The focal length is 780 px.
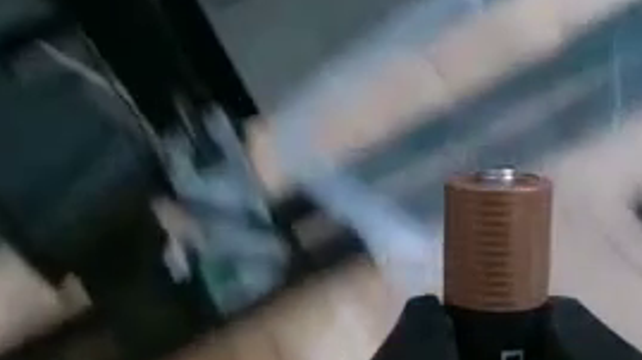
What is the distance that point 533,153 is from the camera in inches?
19.10

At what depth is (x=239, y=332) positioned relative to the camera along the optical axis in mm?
482

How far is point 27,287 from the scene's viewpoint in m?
0.591

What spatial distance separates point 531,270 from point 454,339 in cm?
1.3

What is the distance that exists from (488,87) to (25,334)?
34.8cm

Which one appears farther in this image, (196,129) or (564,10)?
(196,129)

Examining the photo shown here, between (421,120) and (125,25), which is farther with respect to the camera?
(125,25)

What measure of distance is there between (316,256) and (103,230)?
133mm

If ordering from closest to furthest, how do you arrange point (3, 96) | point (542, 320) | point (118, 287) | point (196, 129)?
point (542, 320)
point (3, 96)
point (118, 287)
point (196, 129)

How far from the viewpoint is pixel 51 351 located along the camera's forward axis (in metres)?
0.511

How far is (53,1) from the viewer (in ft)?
2.677

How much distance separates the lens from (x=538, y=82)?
0.505 meters

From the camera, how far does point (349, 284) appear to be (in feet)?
1.561

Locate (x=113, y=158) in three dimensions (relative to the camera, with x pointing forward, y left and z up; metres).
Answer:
(0.403, 0.101, 0.010)

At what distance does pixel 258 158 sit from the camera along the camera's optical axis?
59.1 centimetres

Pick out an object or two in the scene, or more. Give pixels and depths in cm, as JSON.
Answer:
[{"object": "black-and-copper Duracell battery", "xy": [499, 344], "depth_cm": 9.3}]

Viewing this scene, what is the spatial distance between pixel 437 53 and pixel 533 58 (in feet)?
0.255

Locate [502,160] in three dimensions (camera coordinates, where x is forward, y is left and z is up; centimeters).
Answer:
(48.7, -11.7, 1.2)
